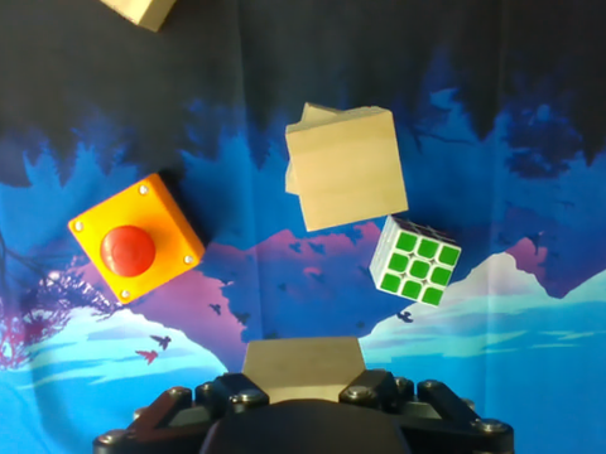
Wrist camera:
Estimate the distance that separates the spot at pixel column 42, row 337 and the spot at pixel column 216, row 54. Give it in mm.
302 millimeters
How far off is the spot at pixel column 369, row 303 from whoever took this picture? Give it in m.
0.530 meters
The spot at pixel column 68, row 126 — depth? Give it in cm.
48.6 centimeters
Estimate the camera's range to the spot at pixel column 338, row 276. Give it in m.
0.523 meters
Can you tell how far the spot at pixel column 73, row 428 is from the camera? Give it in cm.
55.5 centimeters
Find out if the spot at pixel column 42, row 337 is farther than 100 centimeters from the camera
no
